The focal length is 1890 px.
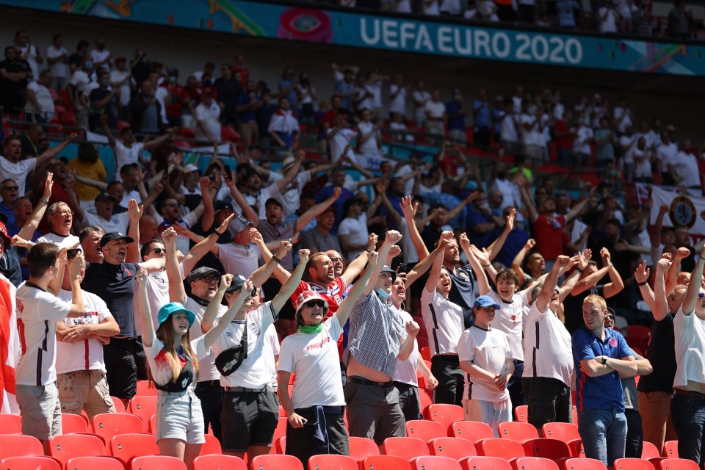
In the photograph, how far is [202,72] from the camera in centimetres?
3275

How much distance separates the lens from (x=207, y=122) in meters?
27.9

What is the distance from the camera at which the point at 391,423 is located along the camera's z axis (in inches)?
525

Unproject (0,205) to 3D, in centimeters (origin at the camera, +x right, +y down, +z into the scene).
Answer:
(-326, -28, 1752)

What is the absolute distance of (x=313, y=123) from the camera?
1233 inches

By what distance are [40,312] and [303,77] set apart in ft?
69.3

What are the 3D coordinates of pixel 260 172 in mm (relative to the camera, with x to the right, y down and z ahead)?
(-1124, -757, 23047)

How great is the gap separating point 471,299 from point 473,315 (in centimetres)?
204

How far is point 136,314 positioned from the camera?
14.4 m

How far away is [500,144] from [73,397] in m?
22.9

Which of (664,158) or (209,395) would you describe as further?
(664,158)

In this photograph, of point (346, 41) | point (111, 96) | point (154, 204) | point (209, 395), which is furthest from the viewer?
point (346, 41)

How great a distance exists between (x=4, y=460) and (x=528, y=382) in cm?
741

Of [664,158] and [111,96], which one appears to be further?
[664,158]

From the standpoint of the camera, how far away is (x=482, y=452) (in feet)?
43.3

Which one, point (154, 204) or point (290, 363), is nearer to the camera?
point (290, 363)

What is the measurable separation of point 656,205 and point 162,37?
1056cm

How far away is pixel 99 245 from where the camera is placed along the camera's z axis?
14.1 metres

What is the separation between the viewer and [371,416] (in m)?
13.2

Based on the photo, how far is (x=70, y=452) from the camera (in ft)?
34.9

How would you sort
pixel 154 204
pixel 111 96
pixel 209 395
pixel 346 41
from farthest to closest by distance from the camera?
pixel 346 41 → pixel 111 96 → pixel 154 204 → pixel 209 395

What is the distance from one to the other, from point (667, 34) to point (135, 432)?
96.2 ft

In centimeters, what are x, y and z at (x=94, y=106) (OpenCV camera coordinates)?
(-350, -175, 2558)
